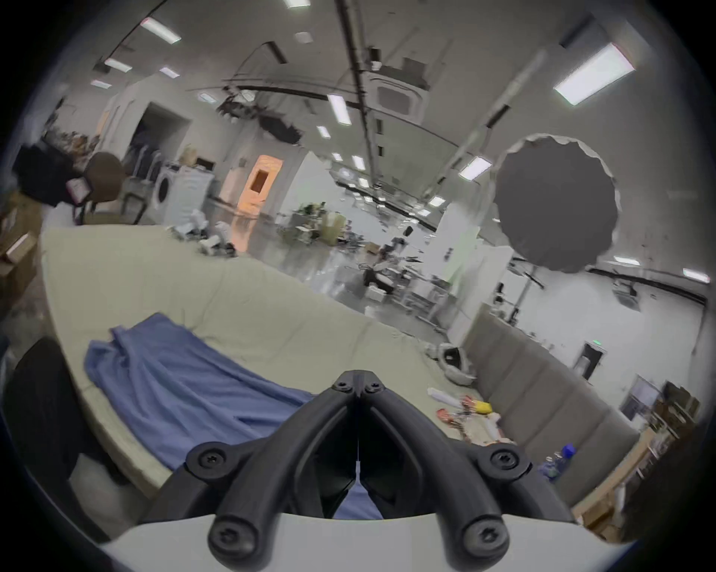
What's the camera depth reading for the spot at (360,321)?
1.047 metres.
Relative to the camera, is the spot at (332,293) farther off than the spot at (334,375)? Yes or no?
Yes.
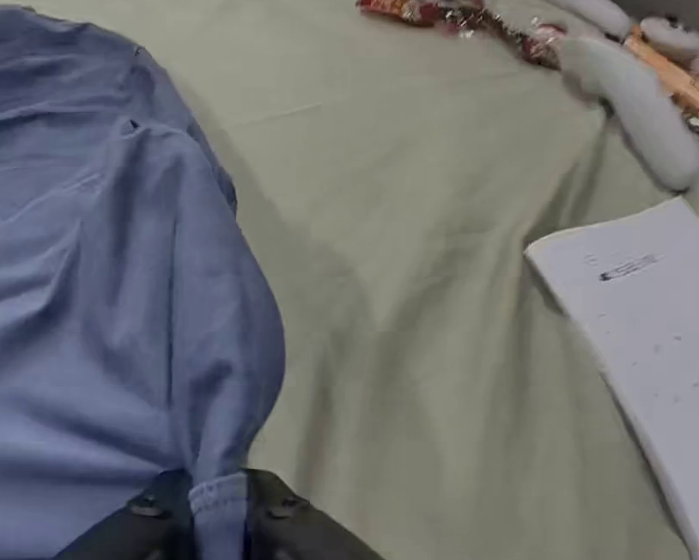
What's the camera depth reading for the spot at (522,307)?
0.196 metres.
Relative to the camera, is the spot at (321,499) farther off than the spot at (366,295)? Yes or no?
No.
